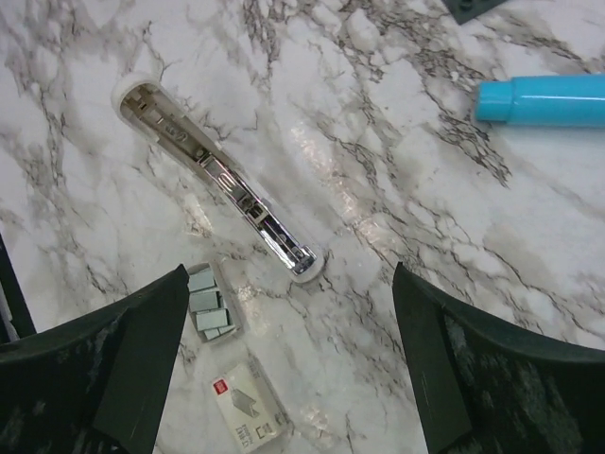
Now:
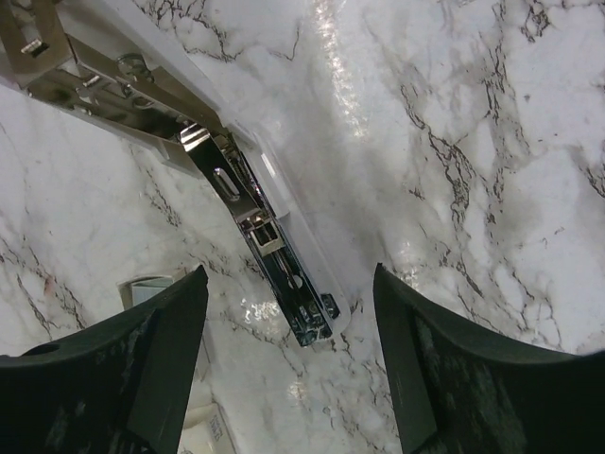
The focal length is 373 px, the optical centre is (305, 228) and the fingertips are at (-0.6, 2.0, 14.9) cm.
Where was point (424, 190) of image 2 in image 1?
[347, 172]
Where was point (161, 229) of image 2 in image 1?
[199, 242]
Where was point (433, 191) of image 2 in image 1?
[353, 171]
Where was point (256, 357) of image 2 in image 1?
[273, 312]
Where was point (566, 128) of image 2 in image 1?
[414, 116]
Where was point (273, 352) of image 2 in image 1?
[283, 304]
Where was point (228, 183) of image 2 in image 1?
[227, 181]
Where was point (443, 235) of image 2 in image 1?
[368, 194]
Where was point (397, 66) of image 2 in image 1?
[312, 115]
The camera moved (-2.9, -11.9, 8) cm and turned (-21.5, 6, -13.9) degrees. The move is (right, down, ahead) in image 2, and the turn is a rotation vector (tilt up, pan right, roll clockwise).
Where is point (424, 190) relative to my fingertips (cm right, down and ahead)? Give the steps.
Match in image 1: (347, 172)
Lens distortion: small
Corrected for the turn = (347, 172) rotated by (21.5, -6, 13.9) degrees = (343, 24)
Shift in y = 24 − 190 = -166 px
Pixels from centre = 24 − 228 = -204 px
Depth = (focal length × move down − pixels from centre × move ahead) / shift = (373 × (-11.9) − (-204) × 8) / (-166) = (-4438.7 − (-1632)) / (-166) = -2806.7 / (-166) = 16.9 cm
Right of the camera = (x − centre x) × depth / focal length = (424 − 305) × 16.9 / 373 = 5.4 cm
Down from the camera = (y − centre y) × depth / focal length = (190 − 228) × 16.9 / 373 = -1.7 cm
From the fingertips = (right, down, depth) − fingertips = (5.4, -1.7, 16.9) − (-0.6, 2.0, 14.9) = (6.0, -3.7, 2.0) cm
Between the fingers? no
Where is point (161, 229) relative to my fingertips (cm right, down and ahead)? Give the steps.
Match in image 1: (199, 242)
Lens distortion: small
Corrected for the turn = (199, 242) rotated by (21.5, -6, 13.9) degrees = (164, 61)
Shift in y = 61 − 229 = -168 px
Pixels from centre = 61 − 228 = -167 px
Depth = (focal length × move down − pixels from centre × move ahead) / shift = (373 × (-11.9) − (-167) × 8) / (-168) = (-4438.7 − (-1336)) / (-168) = -3102.7 / (-168) = 18.5 cm
Right of the camera = (x − centre x) × depth / focal length = (161 − 305) × 18.5 / 373 = -7.1 cm
Down from the camera = (y − centre y) × depth / focal length = (229 − 228) × 18.5 / 373 = 0.0 cm
From the fingertips = (right, down, depth) − fingertips = (-7.1, 0.0, 18.5) − (-0.6, 2.0, 14.9) = (-6.5, -2.0, 3.6) cm
Between the fingers? no
